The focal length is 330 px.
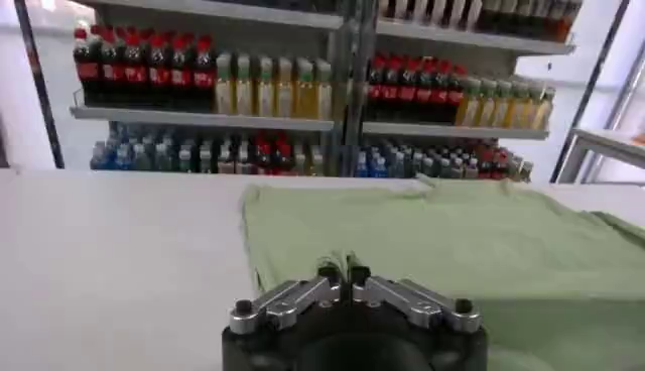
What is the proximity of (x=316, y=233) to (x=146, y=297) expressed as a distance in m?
0.19

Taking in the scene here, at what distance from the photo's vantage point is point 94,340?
0.872 feet

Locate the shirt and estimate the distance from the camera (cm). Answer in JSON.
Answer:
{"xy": [454, 237], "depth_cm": 42.5}

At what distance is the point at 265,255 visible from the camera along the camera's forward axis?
37.1 centimetres

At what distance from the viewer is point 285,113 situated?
49.09 inches

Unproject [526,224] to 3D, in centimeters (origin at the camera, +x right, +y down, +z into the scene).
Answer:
(31.0, 5.3, 50.4)

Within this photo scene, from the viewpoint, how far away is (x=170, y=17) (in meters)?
1.29

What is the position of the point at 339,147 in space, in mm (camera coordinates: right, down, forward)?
(60, -162, 1282)

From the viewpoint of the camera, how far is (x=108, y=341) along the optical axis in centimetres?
26.6

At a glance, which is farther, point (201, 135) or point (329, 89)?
point (201, 135)

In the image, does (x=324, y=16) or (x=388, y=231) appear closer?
(x=388, y=231)

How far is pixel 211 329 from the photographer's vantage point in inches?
11.30

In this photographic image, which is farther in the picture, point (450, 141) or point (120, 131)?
point (450, 141)

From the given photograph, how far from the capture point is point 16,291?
0.30 meters

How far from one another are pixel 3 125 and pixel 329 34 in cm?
164.1

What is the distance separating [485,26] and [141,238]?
144.3 cm

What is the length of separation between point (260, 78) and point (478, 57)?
1.11m

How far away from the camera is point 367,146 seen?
153.3 centimetres
